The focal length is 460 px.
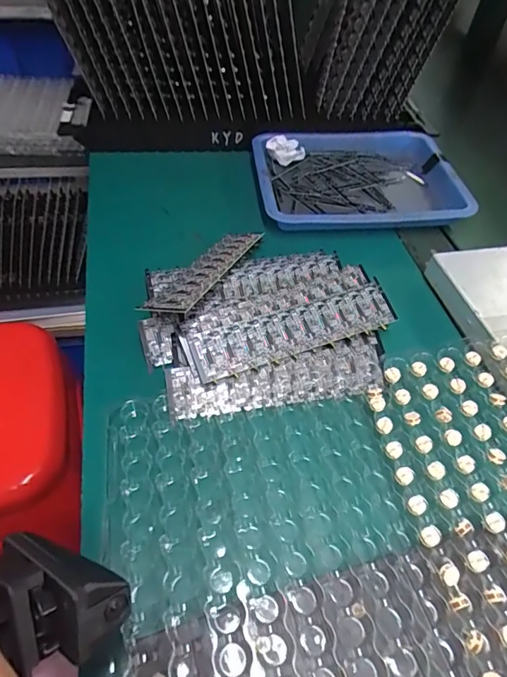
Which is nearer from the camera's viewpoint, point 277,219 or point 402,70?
point 277,219

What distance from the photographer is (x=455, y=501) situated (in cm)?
27.7

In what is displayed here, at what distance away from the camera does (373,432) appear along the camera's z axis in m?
0.30

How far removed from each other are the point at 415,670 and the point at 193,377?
0.21 m

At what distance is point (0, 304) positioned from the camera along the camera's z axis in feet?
2.56

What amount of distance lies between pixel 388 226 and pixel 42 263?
0.63 meters

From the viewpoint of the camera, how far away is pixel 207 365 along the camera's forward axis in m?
0.33

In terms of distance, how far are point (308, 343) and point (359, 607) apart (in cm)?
17.5

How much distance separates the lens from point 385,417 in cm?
31.2

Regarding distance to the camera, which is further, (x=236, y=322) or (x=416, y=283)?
(x=416, y=283)

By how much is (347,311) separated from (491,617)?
0.706ft

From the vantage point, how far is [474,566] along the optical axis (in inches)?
10.04

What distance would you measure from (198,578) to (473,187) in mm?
961

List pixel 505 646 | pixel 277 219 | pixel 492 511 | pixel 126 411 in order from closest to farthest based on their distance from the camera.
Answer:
1. pixel 505 646
2. pixel 492 511
3. pixel 126 411
4. pixel 277 219

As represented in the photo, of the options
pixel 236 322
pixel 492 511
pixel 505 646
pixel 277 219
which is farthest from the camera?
pixel 277 219

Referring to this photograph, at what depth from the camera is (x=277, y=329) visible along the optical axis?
13.70 inches

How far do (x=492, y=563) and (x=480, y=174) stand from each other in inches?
34.85

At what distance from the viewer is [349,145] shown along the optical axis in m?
0.57

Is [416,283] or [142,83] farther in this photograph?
[142,83]

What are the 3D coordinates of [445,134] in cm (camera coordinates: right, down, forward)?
(39.7, -42.2, 94.9)

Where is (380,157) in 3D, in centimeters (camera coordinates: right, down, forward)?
(16.0, -22.8, 58.0)

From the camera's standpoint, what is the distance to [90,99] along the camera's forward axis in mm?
593

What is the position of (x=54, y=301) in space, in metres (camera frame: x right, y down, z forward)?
(-0.347, -0.065, 0.801)
